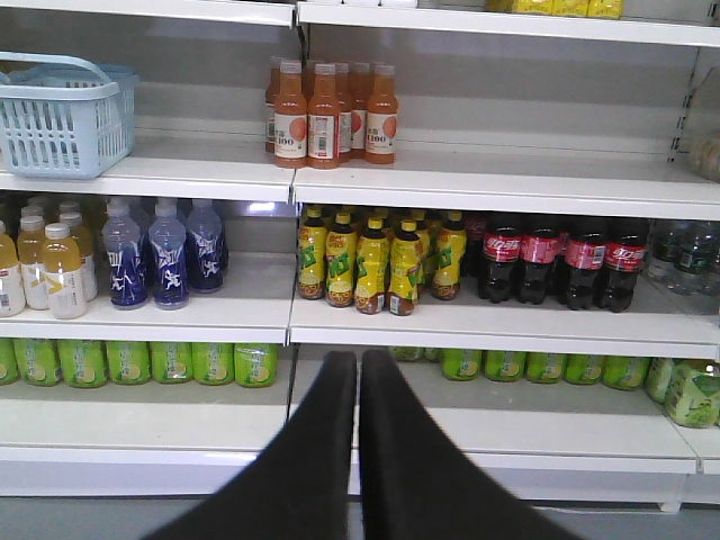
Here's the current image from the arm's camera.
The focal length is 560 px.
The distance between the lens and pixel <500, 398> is 134.6 cm.
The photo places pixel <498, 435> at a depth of 122.9 cm.
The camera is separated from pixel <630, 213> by 103.3 cm.
